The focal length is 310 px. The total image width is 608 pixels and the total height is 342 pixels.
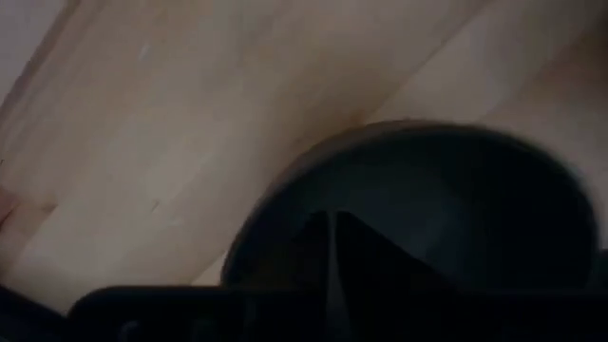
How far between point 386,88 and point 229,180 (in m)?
0.098

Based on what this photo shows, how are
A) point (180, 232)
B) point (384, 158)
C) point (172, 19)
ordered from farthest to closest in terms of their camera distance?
point (180, 232), point (384, 158), point (172, 19)

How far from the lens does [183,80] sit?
0.150 meters

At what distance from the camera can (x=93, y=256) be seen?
19.2 centimetres

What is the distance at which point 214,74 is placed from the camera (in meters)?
0.150

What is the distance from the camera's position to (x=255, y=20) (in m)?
0.141

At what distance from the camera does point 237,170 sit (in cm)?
17.2

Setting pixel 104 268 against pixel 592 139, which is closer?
pixel 592 139

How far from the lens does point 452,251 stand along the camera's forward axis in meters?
0.176

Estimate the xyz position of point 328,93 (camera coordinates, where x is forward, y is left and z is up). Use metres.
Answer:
(0.156, -0.011, 0.041)

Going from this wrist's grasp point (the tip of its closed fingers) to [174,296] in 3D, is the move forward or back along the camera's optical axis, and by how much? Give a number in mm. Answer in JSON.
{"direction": "back", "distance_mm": 76}

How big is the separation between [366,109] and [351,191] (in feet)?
0.146

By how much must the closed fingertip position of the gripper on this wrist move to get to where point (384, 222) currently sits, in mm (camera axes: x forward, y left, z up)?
(69, -35, -9)

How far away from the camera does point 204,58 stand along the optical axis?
146 mm

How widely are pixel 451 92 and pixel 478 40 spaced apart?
27mm

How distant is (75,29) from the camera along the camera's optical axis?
0.454 ft

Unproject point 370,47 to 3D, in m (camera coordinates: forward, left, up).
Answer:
(0.148, -0.031, 0.061)

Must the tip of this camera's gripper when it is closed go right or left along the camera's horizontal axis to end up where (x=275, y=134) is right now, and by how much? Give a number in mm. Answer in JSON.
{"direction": "left", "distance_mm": 26}

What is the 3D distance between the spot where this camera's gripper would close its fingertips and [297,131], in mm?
70

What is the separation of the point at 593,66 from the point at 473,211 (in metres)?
0.096

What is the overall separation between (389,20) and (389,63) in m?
0.019

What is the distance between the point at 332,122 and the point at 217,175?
0.071 meters

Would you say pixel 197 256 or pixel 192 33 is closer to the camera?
pixel 192 33

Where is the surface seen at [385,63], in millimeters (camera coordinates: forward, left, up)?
(151, -39, 55)

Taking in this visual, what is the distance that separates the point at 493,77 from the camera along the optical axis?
0.516ft

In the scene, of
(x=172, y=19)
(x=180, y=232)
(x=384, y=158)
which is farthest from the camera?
(x=180, y=232)

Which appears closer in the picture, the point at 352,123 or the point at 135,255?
the point at 352,123
